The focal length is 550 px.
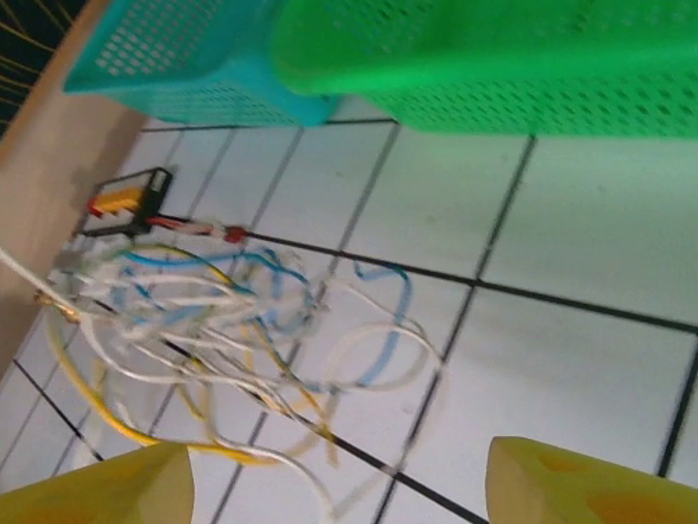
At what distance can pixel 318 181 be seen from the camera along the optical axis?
0.393m

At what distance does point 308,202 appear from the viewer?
38.9cm

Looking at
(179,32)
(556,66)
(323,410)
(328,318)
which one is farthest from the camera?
(179,32)

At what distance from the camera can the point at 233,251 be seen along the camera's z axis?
420 millimetres

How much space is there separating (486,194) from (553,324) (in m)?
0.084

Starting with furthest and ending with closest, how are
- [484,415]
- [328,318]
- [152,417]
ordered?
[152,417], [328,318], [484,415]

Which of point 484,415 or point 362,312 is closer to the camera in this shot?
point 484,415

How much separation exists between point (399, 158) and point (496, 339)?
5.67 inches

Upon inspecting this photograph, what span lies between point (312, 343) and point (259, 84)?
16.9 centimetres

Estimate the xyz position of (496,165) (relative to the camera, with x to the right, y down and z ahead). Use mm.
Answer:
(80, -52, 302)

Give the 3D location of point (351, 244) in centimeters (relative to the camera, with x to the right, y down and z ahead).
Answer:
(0.1, -1.1, 34.4)

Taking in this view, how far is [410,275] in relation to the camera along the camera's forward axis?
30.5 centimetres

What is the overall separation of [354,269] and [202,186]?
0.737 ft

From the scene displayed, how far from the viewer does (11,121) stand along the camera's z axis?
0.621m

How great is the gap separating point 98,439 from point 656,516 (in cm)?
43.7

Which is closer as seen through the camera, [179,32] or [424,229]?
[424,229]

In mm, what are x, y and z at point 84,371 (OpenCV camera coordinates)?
(-239, 98, 482)

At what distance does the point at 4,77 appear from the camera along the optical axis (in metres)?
0.609

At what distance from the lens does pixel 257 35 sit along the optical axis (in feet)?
1.039

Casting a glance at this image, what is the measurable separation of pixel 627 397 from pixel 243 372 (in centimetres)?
22.3

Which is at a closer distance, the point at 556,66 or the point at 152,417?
the point at 556,66

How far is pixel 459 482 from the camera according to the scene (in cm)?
23.8

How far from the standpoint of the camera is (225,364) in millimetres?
367
